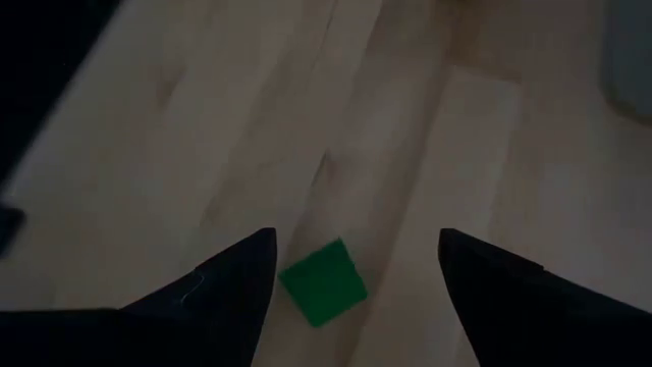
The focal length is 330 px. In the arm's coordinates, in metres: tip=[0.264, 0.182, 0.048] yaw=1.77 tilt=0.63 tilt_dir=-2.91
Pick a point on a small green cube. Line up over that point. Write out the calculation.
Small green cube: pixel (323, 281)
Spot straight below the gripper: (353, 253)
Offset right in the image ~ -0.015 m
Offset up in the image ~ -0.013 m
Image right, in the arm's axes = (cos(yaw), sin(yaw)) = (cos(1.77), sin(1.77)) = (-0.198, 0.980)
Image up, in the arm's axes = (-sin(yaw), cos(yaw)) = (-0.980, -0.198)
Move = offset right * image right + offset up * image up = -0.015 * (-0.198, 0.980) + (-0.013) * (-0.980, -0.198) = (0.016, -0.012) m
Goal = tip + move = (0.264, 0.182) + (0.016, -0.012) = (0.280, 0.170) m
Distance to move = sqrt(0.016**2 + (-0.012)**2) = 0.02000 m
Already lined up (within 0.02 m)? 0.02000 >= 0.02, so no
